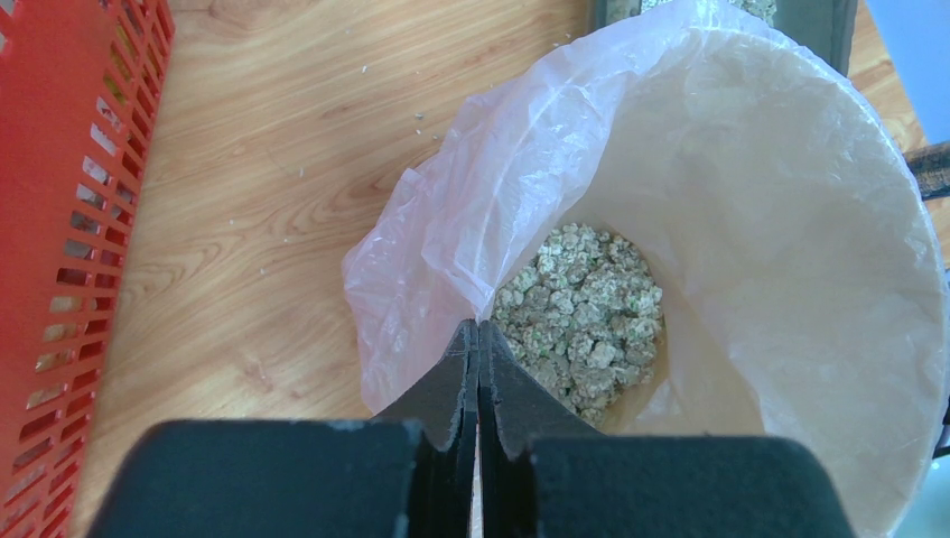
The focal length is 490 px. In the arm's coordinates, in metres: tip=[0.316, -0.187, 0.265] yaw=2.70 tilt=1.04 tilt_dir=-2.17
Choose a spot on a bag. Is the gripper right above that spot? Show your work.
Bag: at (681, 135)
Where the gripper would land: (400, 333)
Gap right in the image ≈ 0.131 m
Gap up in the image ≈ 0.108 m
Image right, in the arm's axes = (cos(yaw), sin(yaw)) = (cos(2.70), sin(2.70)) = (-0.904, 0.427)
Image up, in the arm's axes = (-sin(yaw), cos(yaw)) = (-0.427, -0.904)
Move = gap right × image right + gap up × image up = 0.131 × (-0.904, 0.427) + 0.108 × (-0.427, -0.904) = (-0.165, -0.042) m
Goal = tip + move = (0.316, -0.187) + (-0.165, -0.042) = (0.151, -0.229) m
Length of the move = √((-0.165)² + (-0.042)²) = 0.170 m
Lined up (within 0.02 m)? 0.170 ≥ 0.02, so no
